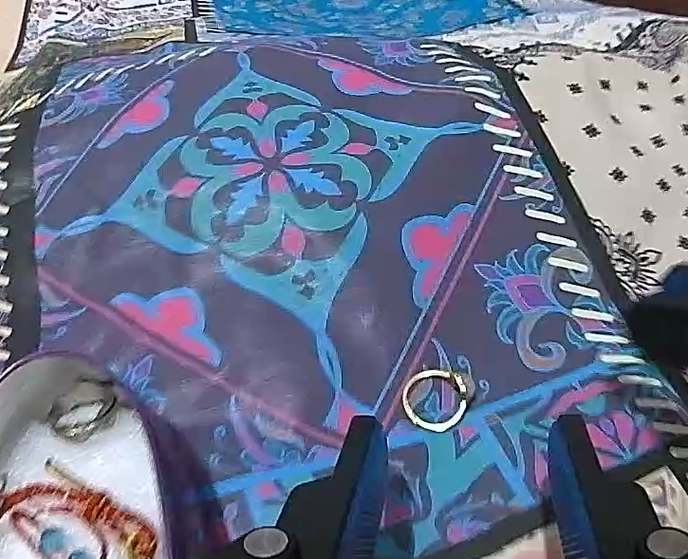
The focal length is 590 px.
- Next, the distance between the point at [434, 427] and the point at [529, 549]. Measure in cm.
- 4.6 centimeters
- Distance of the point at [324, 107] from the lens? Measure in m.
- 0.224 meters
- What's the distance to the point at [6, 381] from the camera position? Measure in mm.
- 136 millimeters
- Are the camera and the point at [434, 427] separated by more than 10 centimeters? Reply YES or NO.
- YES
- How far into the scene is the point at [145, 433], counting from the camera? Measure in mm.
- 126 millimeters
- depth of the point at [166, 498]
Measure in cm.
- 11.8 centimeters
